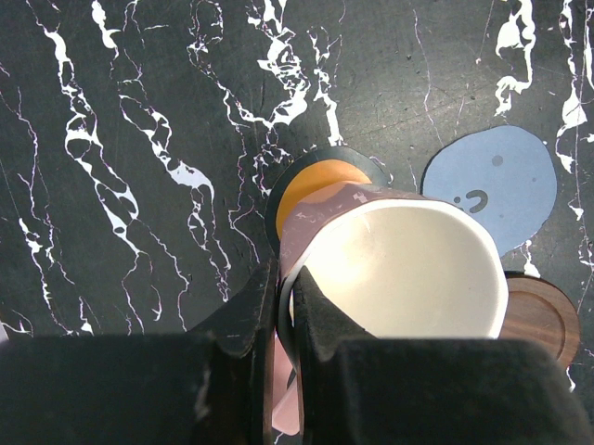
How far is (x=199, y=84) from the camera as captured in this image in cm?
23.1

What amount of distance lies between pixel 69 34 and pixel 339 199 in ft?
0.70

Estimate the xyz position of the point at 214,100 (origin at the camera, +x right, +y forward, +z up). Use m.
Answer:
(-0.048, 0.233, 0.080)

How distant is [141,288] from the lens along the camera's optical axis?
26.2cm

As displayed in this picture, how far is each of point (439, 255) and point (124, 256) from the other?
0.686 ft

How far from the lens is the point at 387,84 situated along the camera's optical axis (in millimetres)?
224

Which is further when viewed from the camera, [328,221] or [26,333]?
[26,333]

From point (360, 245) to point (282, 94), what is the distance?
10.8 cm

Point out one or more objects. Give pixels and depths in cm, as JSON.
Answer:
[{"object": "pink cup", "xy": [400, 269], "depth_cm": 17.5}, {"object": "blue coaster", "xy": [501, 186], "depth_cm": 22.9}, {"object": "orange coaster", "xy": [321, 181], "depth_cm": 23.6}]

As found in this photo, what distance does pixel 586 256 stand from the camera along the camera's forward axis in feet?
0.78

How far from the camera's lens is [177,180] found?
0.24 meters

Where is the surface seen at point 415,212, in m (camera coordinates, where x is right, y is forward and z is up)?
(0.053, 0.155, 0.005)

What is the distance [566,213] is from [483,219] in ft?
0.17

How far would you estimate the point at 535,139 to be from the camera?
223 millimetres

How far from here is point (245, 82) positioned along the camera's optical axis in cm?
22.9

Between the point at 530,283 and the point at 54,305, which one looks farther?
the point at 54,305

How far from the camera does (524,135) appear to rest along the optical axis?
0.22 meters

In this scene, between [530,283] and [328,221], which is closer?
[328,221]
